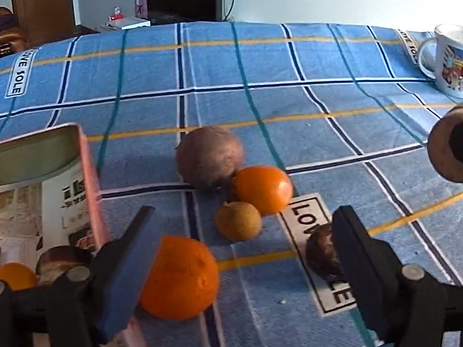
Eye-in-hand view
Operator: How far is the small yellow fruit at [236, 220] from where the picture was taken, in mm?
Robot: 183 mm
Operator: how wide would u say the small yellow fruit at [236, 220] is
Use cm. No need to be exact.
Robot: 3 cm
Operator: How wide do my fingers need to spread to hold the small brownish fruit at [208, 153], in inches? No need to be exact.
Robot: 2 in
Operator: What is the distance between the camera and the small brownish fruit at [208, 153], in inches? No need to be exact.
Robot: 8 in
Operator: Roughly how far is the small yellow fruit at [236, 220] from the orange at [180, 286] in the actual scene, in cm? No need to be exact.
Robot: 6 cm
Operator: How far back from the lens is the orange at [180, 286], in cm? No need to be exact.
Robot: 13 cm
